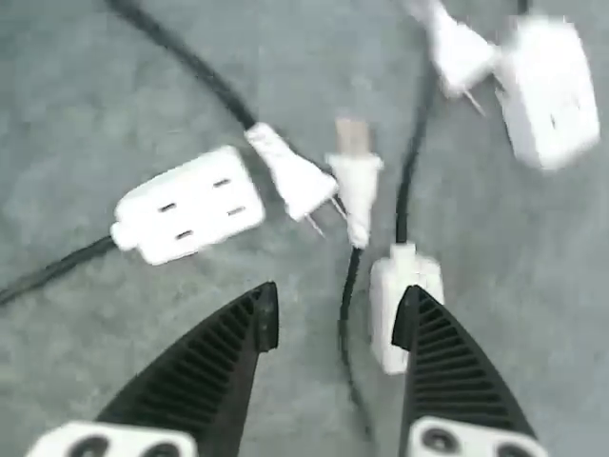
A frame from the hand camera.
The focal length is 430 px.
How far does pixel <30, 166> lie from the point of view of this shot?
(A) 434 millimeters (B) 268 millimeters (C) 165 millimeters
=> (C) 165 millimeters
Tell me if pixel <49, 172> is beyond 68 millimeters from the camera.
(A) No (B) Yes
=> (B) Yes
Can you tell how far pixel <154, 217> is from the camera?
(A) 170 millimeters (B) 87 millimeters
=> (A) 170 millimeters
Based on this photo, what's the distance between pixel <154, 217> and pixel <277, 217>?
(A) 53 millimeters (B) 26 millimeters
=> (A) 53 millimeters
Depth of pixel <277, 217> from the viewer?
(A) 53 millimeters (B) 101 millimeters (C) 373 millimeters (D) 194 millimeters
=> (D) 194 millimeters
Can you tell how far pixel <145, 288> is from the camera?
(A) 414 millimeters (B) 190 millimeters
=> (B) 190 millimeters
